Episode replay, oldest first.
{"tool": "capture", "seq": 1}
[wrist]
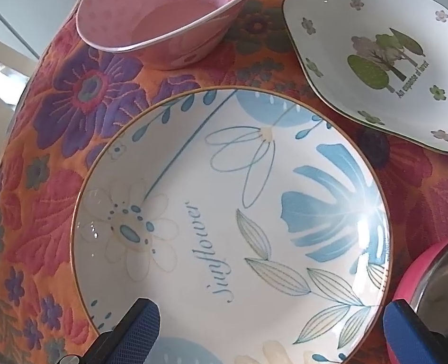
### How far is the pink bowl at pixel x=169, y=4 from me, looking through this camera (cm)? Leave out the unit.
23.3

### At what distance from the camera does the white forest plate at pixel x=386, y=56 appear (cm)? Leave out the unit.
20.3

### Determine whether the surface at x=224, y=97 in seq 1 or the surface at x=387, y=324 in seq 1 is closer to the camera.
surface at x=387, y=324 in seq 1

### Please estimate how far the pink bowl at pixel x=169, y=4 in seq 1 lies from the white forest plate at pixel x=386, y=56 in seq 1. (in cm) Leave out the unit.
19.8

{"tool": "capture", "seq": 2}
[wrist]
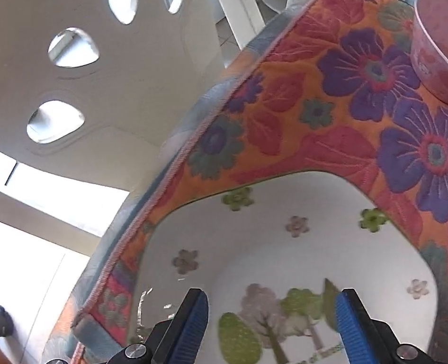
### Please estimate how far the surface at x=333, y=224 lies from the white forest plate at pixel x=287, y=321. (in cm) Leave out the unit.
6.6

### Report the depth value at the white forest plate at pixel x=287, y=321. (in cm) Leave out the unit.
15.9

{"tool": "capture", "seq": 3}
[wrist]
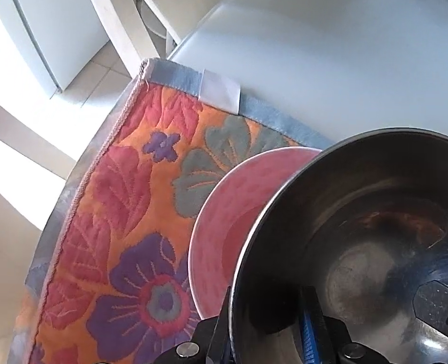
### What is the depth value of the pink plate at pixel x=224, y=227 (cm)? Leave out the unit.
15.0

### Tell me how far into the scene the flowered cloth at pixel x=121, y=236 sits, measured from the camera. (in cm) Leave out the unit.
19.0

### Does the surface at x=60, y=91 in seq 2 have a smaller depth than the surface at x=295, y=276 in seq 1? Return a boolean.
false

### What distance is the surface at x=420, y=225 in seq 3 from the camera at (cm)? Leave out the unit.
10.9

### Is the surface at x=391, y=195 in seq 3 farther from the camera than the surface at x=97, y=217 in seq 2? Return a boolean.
false

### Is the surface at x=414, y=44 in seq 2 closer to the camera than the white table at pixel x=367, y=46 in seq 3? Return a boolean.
true

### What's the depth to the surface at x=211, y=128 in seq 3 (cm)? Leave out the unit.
22.4

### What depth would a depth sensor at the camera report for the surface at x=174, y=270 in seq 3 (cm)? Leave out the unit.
19.3

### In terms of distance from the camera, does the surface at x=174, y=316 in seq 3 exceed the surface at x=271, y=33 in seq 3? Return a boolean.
false

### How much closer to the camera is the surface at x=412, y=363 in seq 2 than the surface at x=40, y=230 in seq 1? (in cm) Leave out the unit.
14.5

